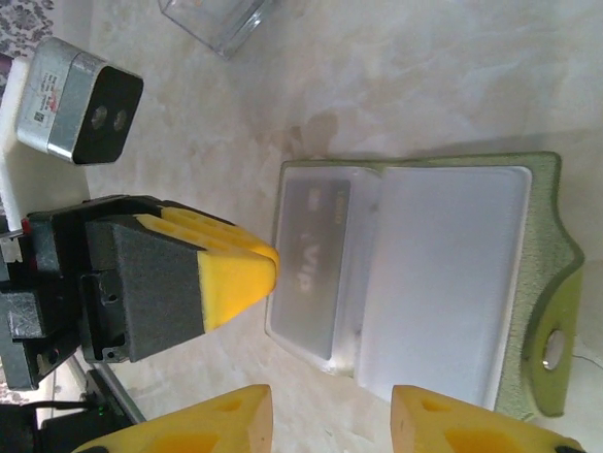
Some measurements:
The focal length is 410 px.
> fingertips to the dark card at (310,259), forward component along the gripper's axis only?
About 11.7 cm
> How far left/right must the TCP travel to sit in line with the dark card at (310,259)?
1.0 cm to the left
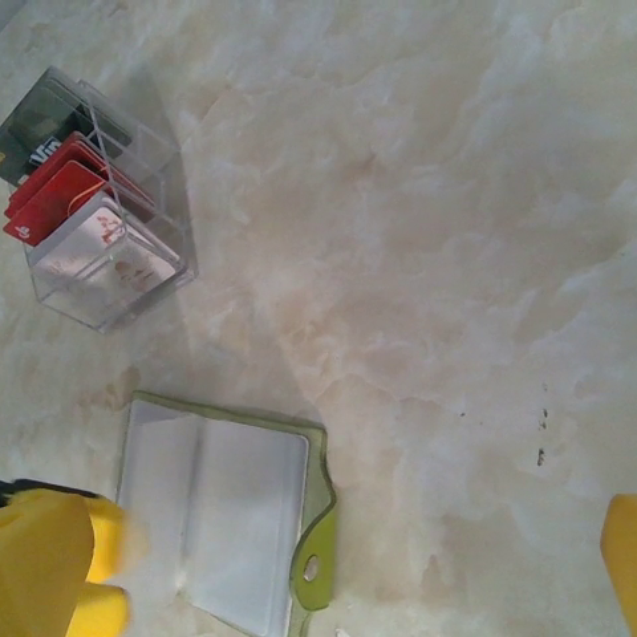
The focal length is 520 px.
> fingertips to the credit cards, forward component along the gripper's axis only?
About 23.1 cm
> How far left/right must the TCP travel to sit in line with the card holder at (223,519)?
6.2 cm to the left
